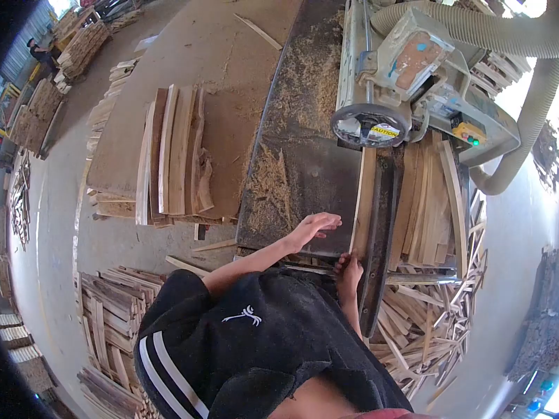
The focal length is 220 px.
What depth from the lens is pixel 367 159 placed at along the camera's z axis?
0.65 m

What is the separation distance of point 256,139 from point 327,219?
35.8 centimetres

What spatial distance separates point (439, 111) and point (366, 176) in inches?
14.88

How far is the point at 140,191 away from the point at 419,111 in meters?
0.93

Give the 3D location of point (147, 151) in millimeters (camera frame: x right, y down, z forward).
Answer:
(-462, -191, 619)

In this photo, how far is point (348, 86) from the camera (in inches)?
21.15

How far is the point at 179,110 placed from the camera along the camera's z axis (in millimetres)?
640

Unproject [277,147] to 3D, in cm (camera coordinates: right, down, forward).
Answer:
(-1.0, -19.6, 66.7)

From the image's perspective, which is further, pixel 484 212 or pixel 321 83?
pixel 484 212

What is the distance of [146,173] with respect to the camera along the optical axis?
0.60 m

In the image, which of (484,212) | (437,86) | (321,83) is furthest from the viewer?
(484,212)

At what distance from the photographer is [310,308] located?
1.088 ft

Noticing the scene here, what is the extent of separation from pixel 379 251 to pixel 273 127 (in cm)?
52.7

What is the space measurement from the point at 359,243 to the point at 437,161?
0.40 metres

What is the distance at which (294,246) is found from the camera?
20.02 inches

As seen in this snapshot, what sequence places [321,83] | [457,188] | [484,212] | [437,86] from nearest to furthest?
[437,86]
[457,188]
[321,83]
[484,212]

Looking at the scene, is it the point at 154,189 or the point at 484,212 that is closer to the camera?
the point at 154,189

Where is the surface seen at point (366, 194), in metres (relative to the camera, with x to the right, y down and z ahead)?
(0.270, -0.044, 0.628)

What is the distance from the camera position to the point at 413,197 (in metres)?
0.63

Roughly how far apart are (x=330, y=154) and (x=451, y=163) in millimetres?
431

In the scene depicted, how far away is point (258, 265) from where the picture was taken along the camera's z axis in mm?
475

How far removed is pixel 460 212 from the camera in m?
0.55

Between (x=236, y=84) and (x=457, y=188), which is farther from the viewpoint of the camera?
(x=236, y=84)
